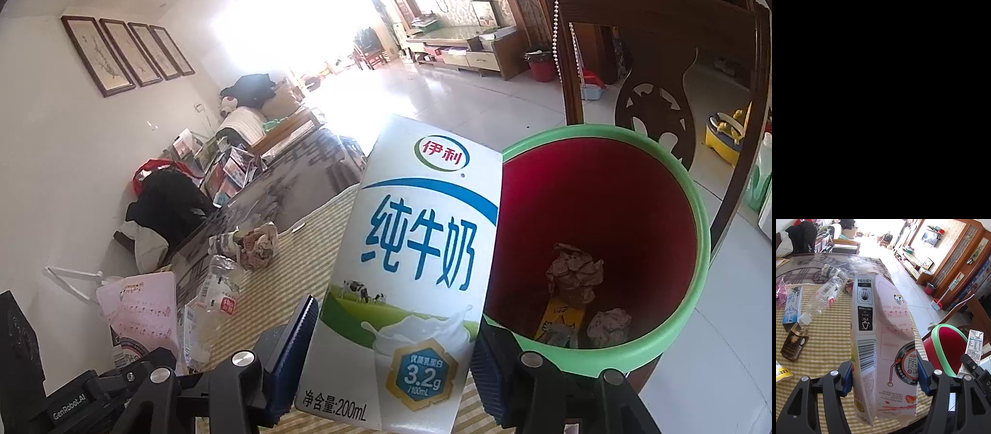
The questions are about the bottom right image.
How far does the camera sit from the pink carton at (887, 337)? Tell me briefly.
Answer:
0.088 metres, roughly.
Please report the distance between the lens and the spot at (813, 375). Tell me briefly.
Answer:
0.180 metres.
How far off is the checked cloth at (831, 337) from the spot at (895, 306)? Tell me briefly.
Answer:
Roughly 0.214 metres.
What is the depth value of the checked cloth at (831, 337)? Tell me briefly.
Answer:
Looks like 0.247 metres.
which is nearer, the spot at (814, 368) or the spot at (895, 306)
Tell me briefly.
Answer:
It looks like the spot at (895, 306) is nearer.
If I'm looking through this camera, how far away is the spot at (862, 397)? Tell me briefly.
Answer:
Roughly 0.075 metres.
